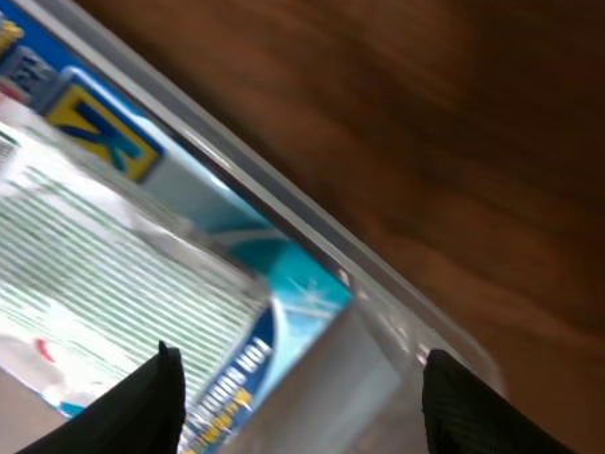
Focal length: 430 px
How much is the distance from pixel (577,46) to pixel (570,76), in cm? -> Just about 1.3 cm.
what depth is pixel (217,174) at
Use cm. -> It's about 17.8 cm away.
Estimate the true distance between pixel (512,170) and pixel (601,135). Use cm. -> Just about 4.4 cm.
